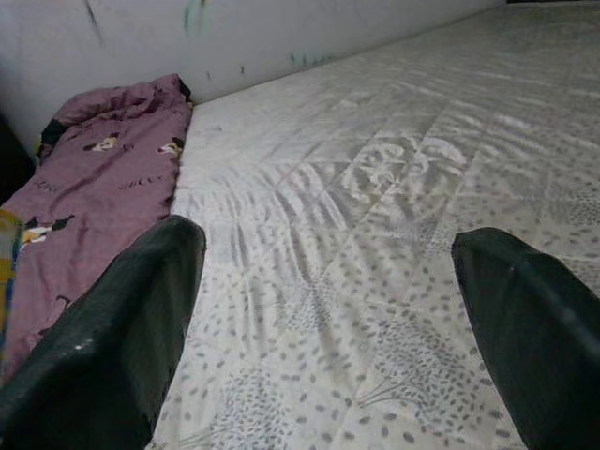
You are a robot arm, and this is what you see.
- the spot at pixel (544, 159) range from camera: 51 cm
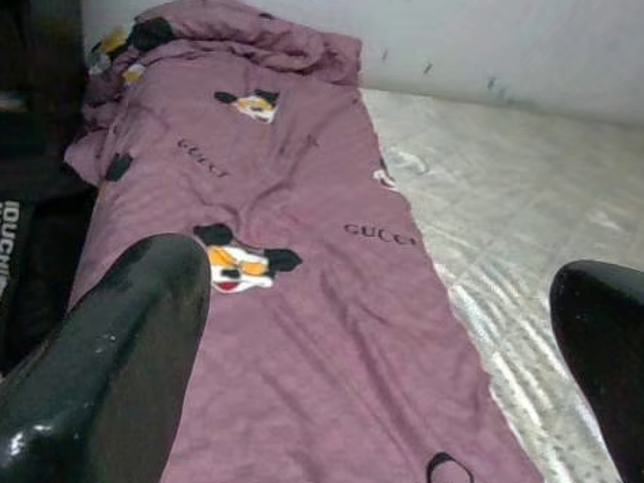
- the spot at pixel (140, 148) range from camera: 86 cm
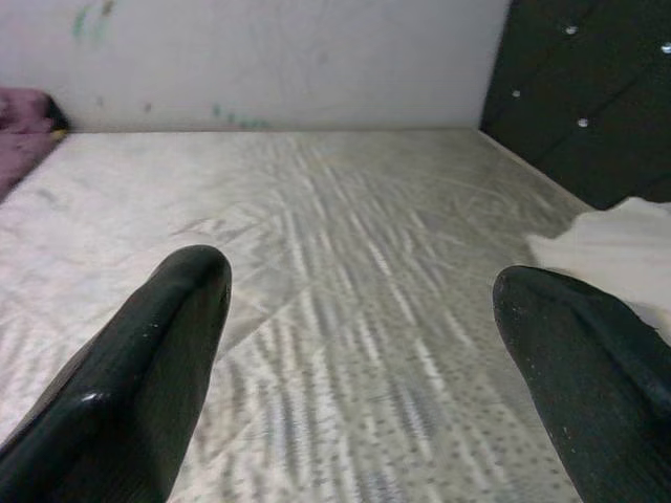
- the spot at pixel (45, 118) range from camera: 106 cm
